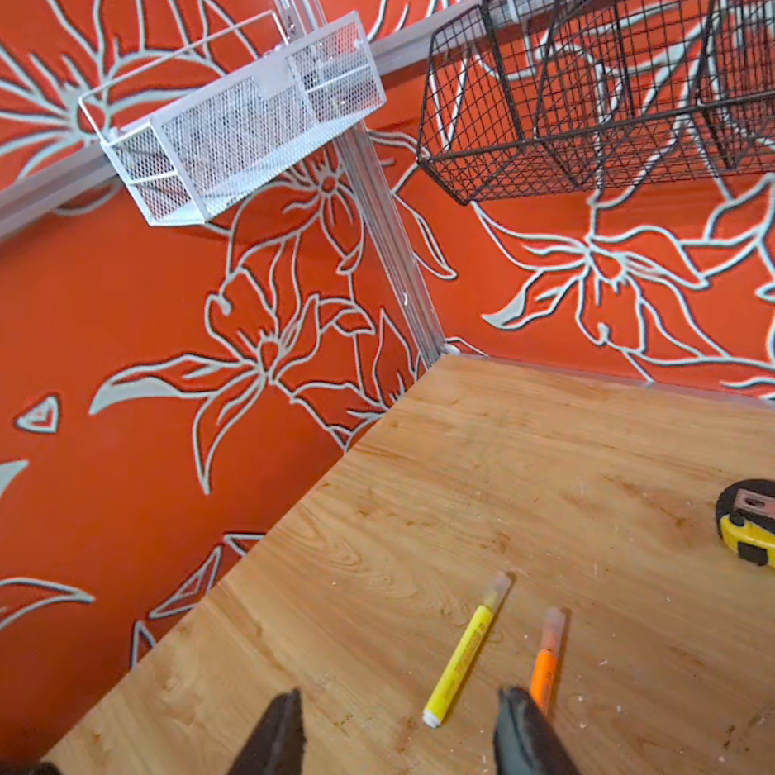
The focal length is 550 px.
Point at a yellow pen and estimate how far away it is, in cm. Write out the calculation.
Pixel: (438, 708)
Opposite edges: (428, 725), (506, 575)
Size in the image = sqrt((506 - 428)^2 + (725 - 575)^2) = 169 px
Actual size: about 13.7 cm
Distance from the camera = focal length * actual size / size in the image = 550 * 13.7 / 169 = 44.6 cm
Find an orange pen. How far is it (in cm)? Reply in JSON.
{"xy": [553, 621], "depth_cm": 45.2}
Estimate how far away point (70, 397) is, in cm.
58.3
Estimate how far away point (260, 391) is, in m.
0.729
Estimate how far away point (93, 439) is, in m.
0.604
